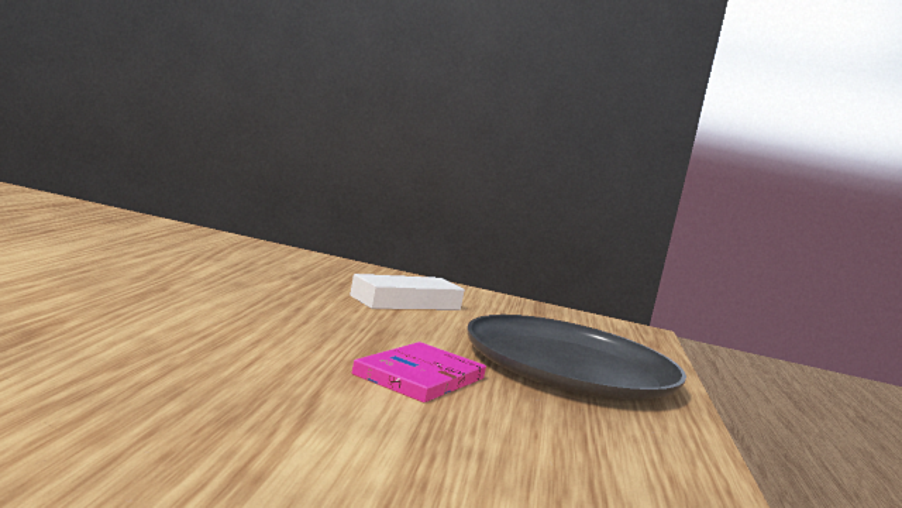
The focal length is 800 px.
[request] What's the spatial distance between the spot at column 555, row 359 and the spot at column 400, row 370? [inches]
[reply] 5.5
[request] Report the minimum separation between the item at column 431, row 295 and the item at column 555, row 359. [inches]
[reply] 2.2
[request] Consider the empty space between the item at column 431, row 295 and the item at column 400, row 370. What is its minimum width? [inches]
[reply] 3.8
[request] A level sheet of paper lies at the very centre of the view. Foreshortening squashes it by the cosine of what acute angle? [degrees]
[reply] 81
